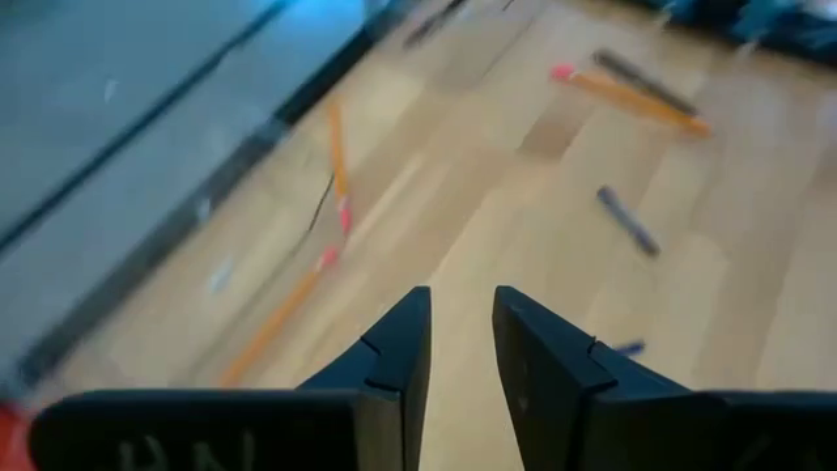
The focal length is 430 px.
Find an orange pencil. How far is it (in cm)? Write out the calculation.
Pixel: (591, 80)
Endpoints: (556, 67), (710, 129)
Apparent size = sqrt((710 - 556)^2 + (129 - 67)^2) = 166 px
Physical size: about 19.3 cm
Distance = focal length * physical size / apparent size = 430 * 19.3 / 166 = 50.0 cm
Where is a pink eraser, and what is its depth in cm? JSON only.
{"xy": [563, 71], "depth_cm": 53.4}
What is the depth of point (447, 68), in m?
0.543
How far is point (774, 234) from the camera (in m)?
0.417
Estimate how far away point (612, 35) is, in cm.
56.4
